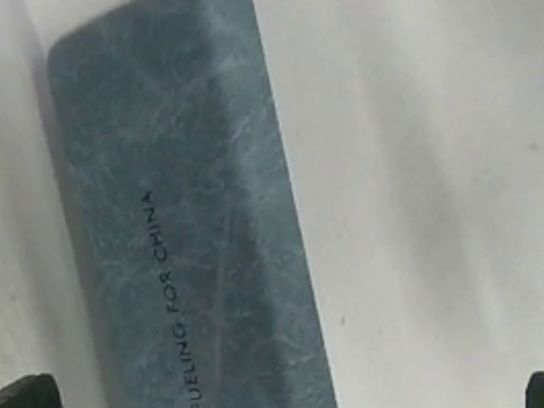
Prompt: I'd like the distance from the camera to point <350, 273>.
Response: I'd say 317 mm.

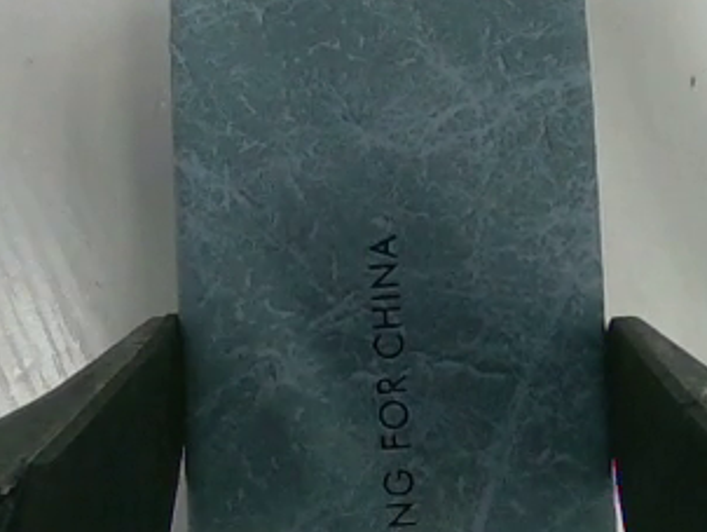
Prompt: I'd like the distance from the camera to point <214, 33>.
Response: I'd say 133 mm.

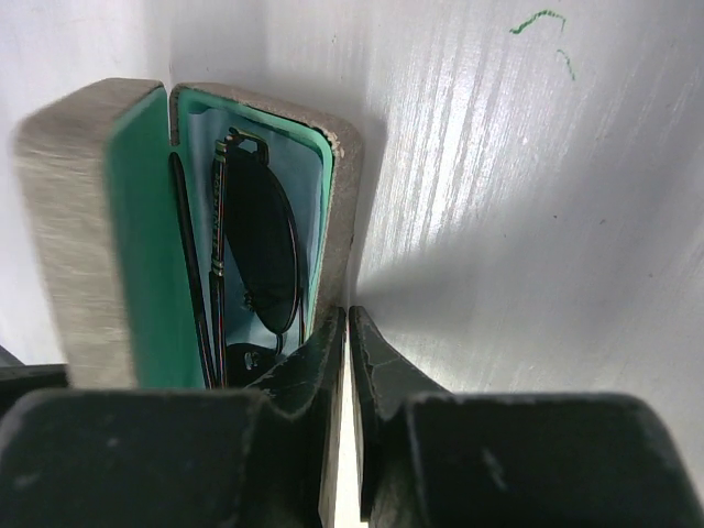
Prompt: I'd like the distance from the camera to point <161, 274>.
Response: I'd say 123 mm.

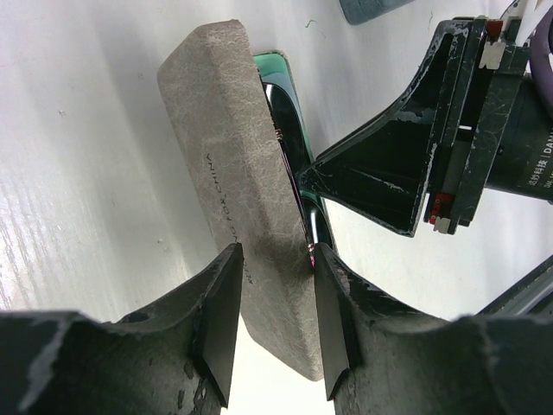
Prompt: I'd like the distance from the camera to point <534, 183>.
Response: I'd say 149 mm.

